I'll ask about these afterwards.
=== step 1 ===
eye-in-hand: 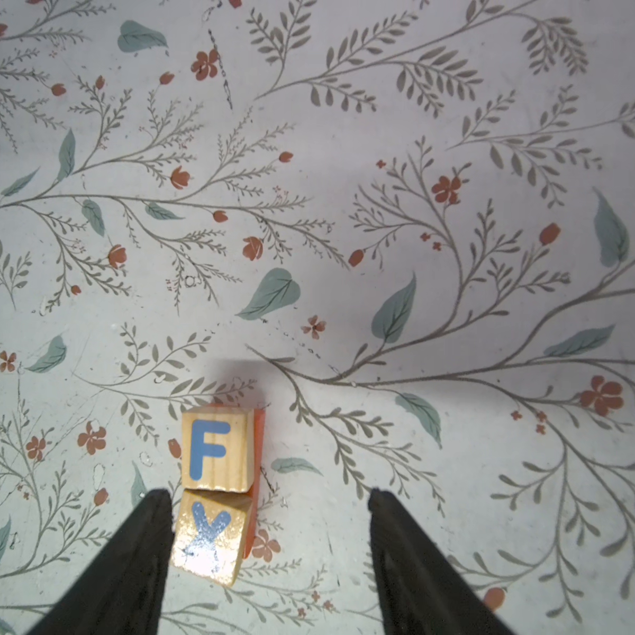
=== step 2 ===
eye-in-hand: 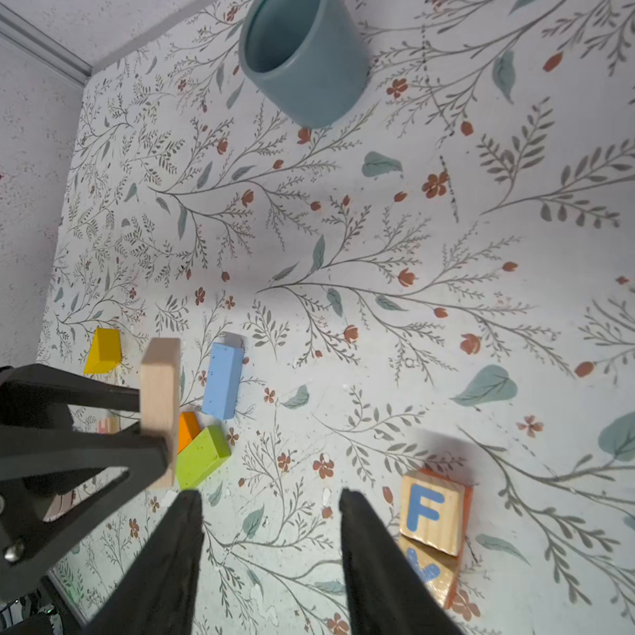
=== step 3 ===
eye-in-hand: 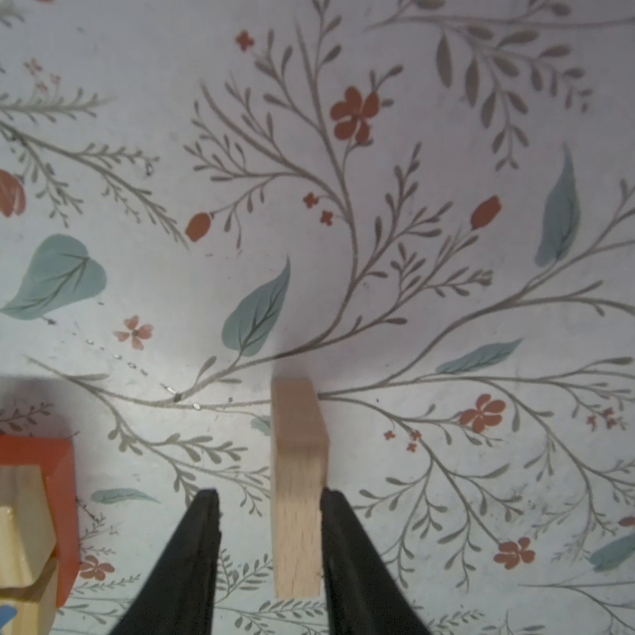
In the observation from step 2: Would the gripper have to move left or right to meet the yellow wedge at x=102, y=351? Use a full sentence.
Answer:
In the photo, the yellow wedge at x=102, y=351 is found to the left of the gripper.
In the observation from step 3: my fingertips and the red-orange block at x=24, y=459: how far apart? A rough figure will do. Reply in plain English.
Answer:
Distance from the fingertips to the red-orange block at x=24, y=459: 8 cm.
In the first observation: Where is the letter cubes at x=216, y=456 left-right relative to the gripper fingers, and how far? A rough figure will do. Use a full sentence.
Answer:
The off-center distance of the letter cubes at x=216, y=456 from the gripper centerline is 2 cm left.
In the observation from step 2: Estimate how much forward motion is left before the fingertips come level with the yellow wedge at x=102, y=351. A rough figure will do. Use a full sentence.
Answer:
Ignoring sideways offset, the yellow wedge at x=102, y=351 is ahead of the fingertips along the gripper's pointing direction by 30 cm.
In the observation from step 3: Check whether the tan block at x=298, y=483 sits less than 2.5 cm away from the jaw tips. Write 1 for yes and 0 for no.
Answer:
1
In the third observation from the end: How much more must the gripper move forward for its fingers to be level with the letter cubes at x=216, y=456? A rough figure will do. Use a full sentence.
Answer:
Looking down the gripper's axis, the fingertips are behind the letter cubes at x=216, y=456 by 5 cm.
